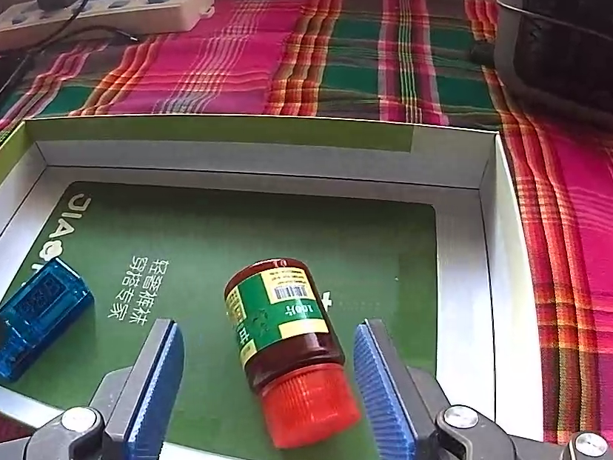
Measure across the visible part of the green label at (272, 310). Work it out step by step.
Actual size ≈ 2.7 cm
Edge pixels: (234, 326), (314, 294)
Apparent size = √((314 - 234)² + (326 - 294)²) = 86 px
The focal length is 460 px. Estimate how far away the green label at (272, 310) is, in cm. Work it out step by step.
Depth = focal length · actual size / apparent size = 460 · 2.7 / 86 = 14.4 cm
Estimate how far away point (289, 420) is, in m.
0.120
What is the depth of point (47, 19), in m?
0.373
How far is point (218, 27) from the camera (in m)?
0.357
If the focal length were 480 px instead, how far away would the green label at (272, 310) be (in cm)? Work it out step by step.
Depth = focal length · actual size / apparent size = 480 · 2.7 / 86 = 15.1 cm
